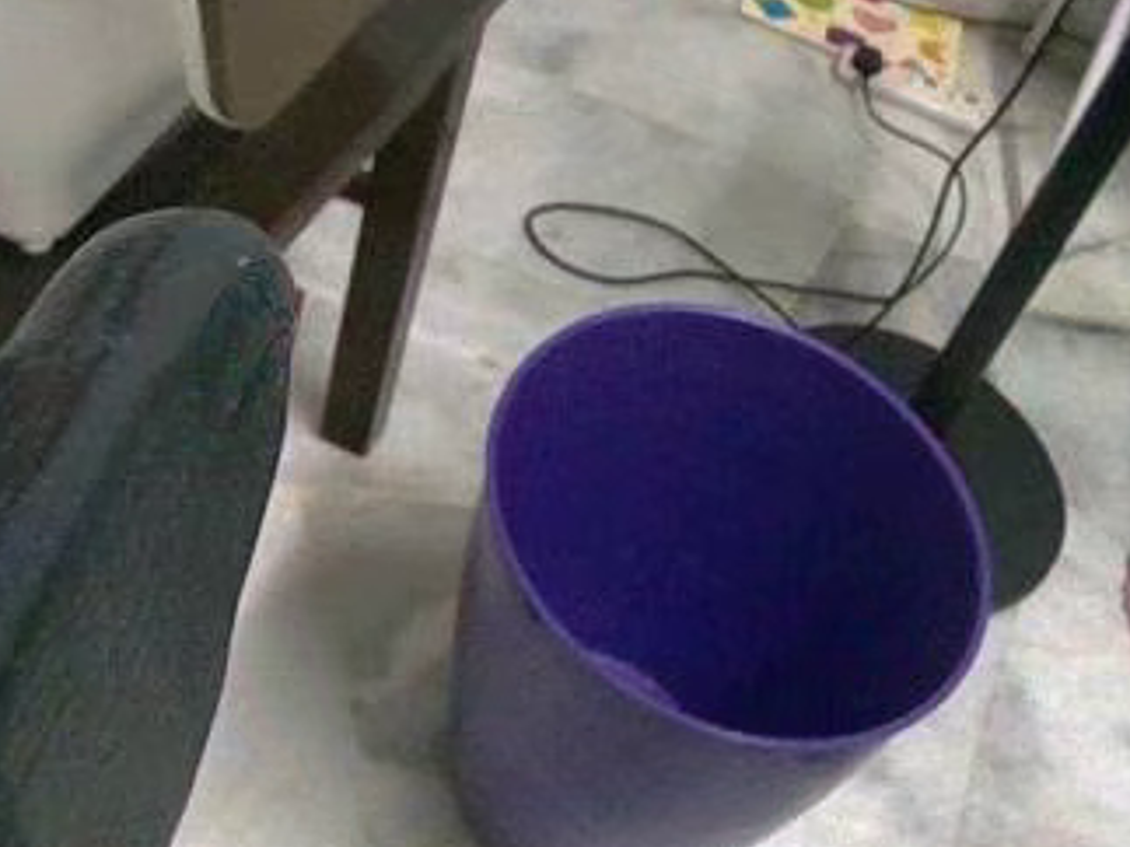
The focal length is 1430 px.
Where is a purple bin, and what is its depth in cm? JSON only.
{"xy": [725, 558], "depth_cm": 93.4}
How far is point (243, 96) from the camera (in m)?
0.444
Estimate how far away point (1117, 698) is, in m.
1.134
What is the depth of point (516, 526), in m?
0.846
